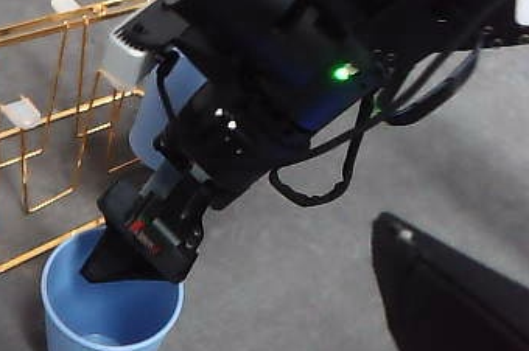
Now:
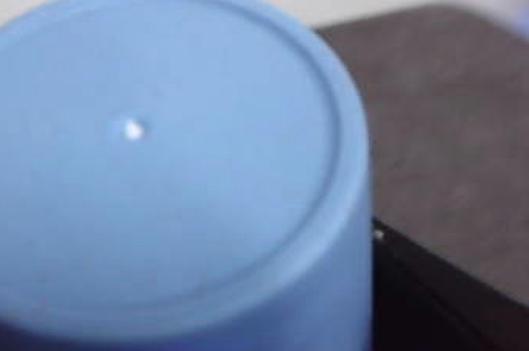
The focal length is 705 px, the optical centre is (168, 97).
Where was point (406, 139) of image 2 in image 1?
out of view
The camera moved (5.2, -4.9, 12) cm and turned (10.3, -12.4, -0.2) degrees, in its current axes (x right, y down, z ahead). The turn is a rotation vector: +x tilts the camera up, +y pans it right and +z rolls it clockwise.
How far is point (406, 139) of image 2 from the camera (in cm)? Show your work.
In image 1: out of view, so can't triangulate
Depth ≈ 77.8 cm
